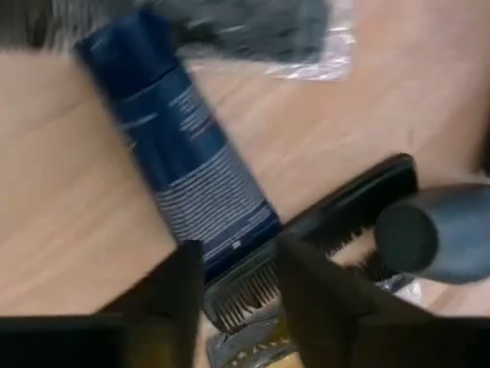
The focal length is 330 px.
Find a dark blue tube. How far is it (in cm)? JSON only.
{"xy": [185, 180], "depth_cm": 11.4}
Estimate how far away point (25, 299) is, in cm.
12.2
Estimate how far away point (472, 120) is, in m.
0.179
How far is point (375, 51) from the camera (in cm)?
14.8
